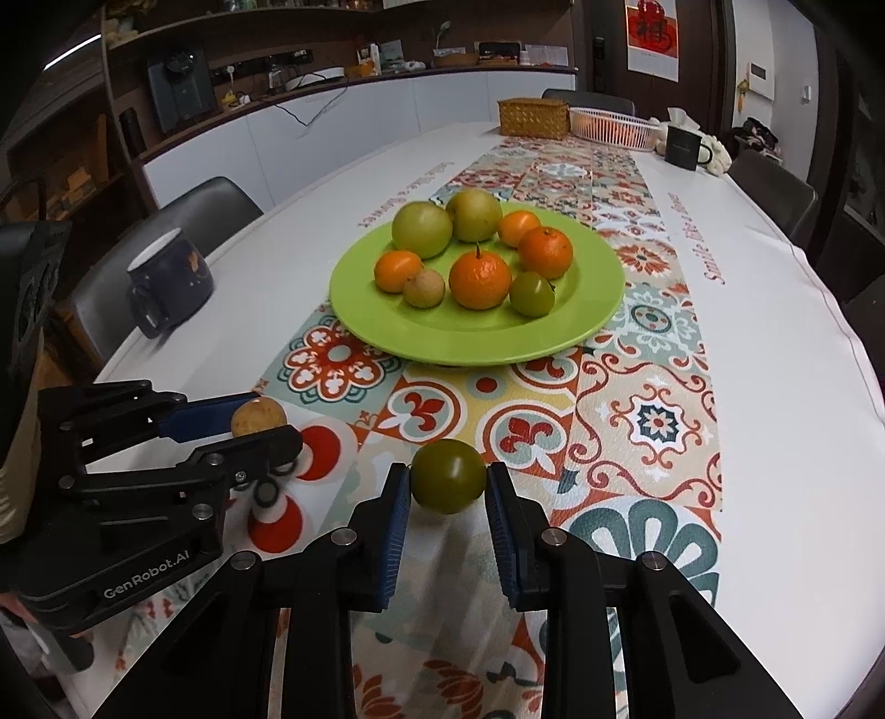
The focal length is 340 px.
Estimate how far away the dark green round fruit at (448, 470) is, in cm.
12.1
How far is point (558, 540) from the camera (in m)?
0.07
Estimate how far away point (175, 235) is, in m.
0.24
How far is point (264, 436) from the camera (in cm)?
12.5
